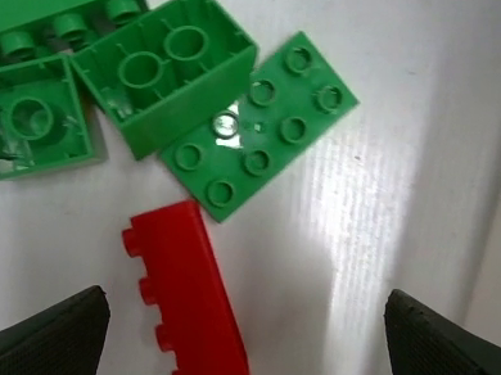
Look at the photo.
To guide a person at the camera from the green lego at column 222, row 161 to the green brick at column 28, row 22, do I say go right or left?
Left
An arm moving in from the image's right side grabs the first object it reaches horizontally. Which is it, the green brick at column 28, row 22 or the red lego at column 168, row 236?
The red lego
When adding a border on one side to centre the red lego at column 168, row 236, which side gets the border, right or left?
Left
